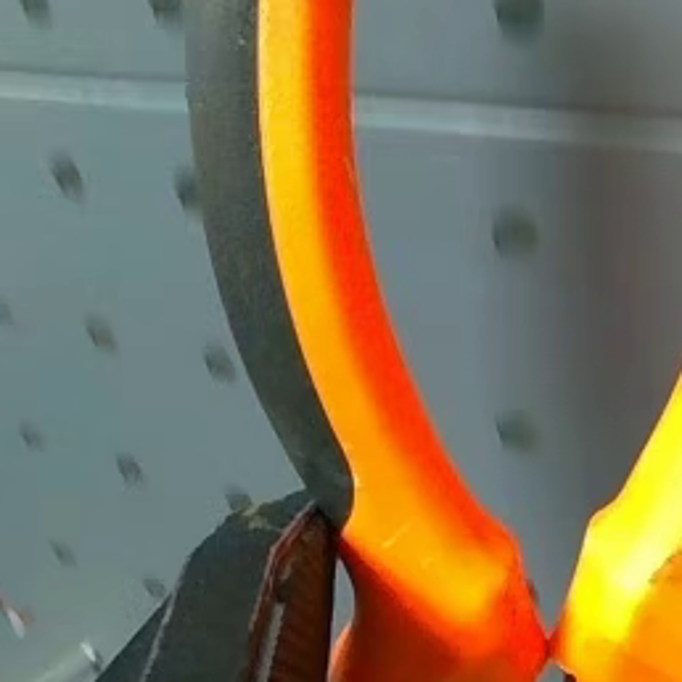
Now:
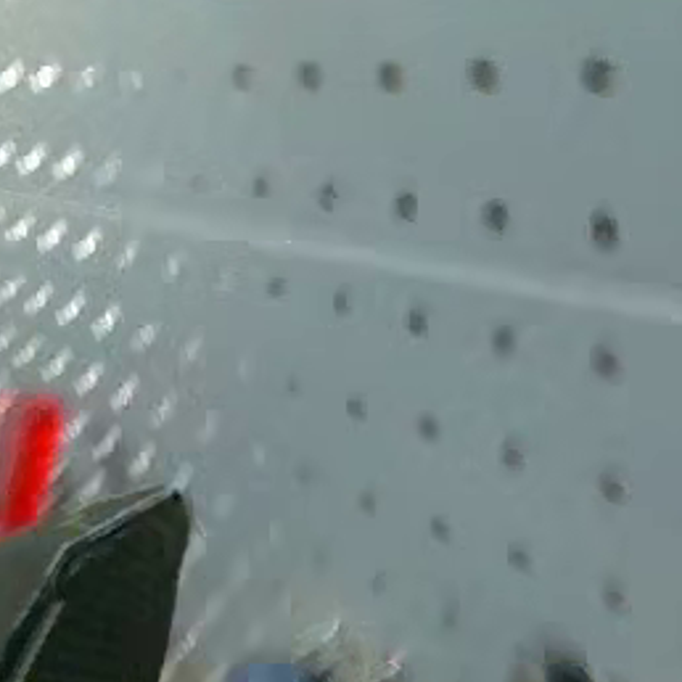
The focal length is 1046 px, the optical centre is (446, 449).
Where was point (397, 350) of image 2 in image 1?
[53, 219]
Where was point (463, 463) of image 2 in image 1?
[162, 375]
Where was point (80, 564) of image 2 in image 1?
on the gripper
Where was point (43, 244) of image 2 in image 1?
out of view
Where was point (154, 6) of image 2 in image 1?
out of view
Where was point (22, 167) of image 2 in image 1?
out of view
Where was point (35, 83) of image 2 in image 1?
out of view
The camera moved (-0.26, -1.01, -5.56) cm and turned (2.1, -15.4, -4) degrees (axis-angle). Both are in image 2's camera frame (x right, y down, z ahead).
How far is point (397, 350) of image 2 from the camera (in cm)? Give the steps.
In image 1: (53, 219)
Lens distortion: small
Without the rotation = (53, 219) rotated by (-2.1, 15.4, 4) degrees = (367, 256)
Shift in y = 256 - 350 = -94 px
Pixels from centre = 256 - 449 = -193 px
Depth = (focal length * move down - pixels from centre * move ahead) / shift = (1046 * (-1.01) - (-193) * (-5.56)) / (-94) = (-1056.46 - 1073.08) / (-94) = -2129.54 / (-94) = 22.7 cm
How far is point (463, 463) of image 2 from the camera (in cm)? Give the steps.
In image 1: (162, 375)
Lens distortion: small
Without the rotation = (162, 375) rotated by (-2.1, 15.4, 4) degrees = (454, 406)
Shift in y = 406 - 463 = -57 px
Pixels from centre = 406 - 449 = -43 px
Depth = (focal length * move down - pixels from centre * move ahead) / shift = (1046 * (-1.01) - (-43) * (-5.56)) / (-57) = (-1056.46 - 239.08) / (-57) = -1295.54 / (-57) = 22.7 cm
